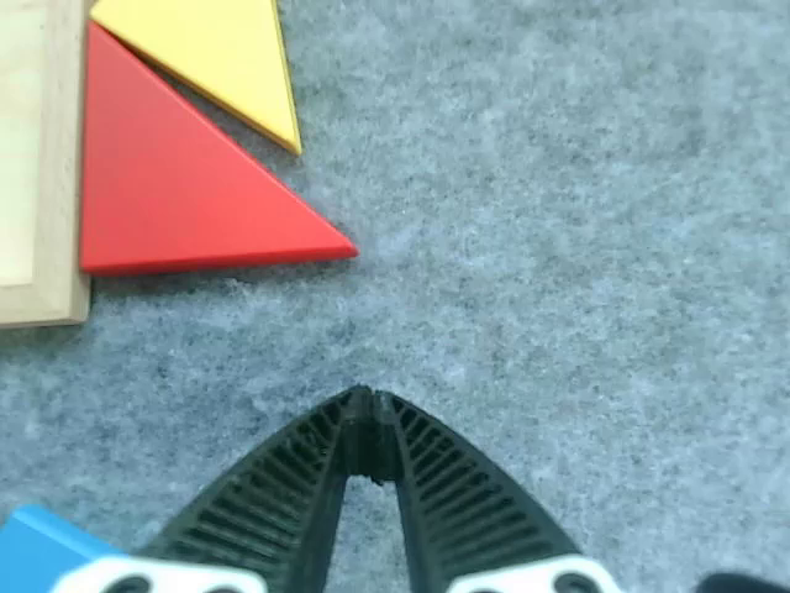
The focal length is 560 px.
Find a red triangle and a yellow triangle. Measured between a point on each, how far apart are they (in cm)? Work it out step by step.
Red triangle: pixel (177, 200), depth ≈ 13.7 cm
Yellow triangle: pixel (224, 48), depth ≈ 14.6 cm
Offset across the image ≈ 4.2 cm
Depth offset = 14.6 - 13.7 = 0.9 cm
Total distance = √(offset across the image² + depth offset²) = √(4.2² + 0.9²) = 4.3 cm
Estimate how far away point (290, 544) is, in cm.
8.2
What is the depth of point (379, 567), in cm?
13.1
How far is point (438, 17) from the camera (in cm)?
15.3
